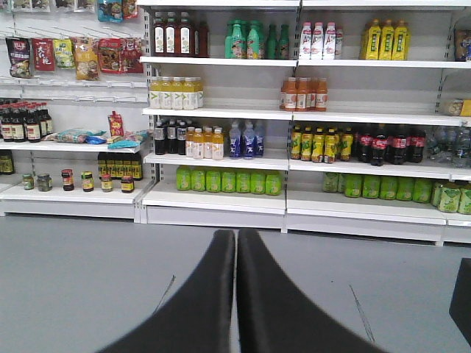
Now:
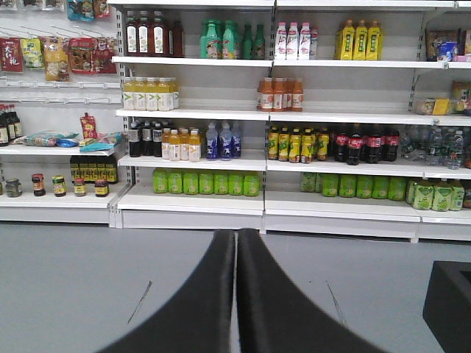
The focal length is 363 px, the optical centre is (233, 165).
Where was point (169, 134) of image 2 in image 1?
[193, 132]
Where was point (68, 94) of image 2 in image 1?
[97, 93]
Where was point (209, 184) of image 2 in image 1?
[231, 182]
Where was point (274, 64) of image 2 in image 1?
[298, 64]
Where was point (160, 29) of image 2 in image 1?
[187, 29]
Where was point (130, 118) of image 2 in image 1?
[156, 117]
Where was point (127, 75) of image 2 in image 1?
[154, 75]
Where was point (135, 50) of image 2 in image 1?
[162, 50]
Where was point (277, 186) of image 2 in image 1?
[299, 186]
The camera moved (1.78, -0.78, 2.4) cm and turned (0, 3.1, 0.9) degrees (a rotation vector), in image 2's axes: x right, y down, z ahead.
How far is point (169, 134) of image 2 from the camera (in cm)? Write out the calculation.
Same point in image 1: (193, 132)
Lens distortion: small
Without the rotation = (193, 132) rotated by (0, -3.1, -0.9) degrees = (172, 133)
Parallax in x = 172 - 169 = 3 px, too small to triangulate
Depth by eye ~ 212.1 cm
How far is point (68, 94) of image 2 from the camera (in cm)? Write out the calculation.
Same point in image 1: (97, 93)
Lens distortion: small
Without the rotation = (97, 93) rotated by (0, -3.1, -0.9) degrees = (73, 94)
Parallax in x = 73 - 68 = 5 px, too small to triangulate
Depth by eye ~ 236.4 cm
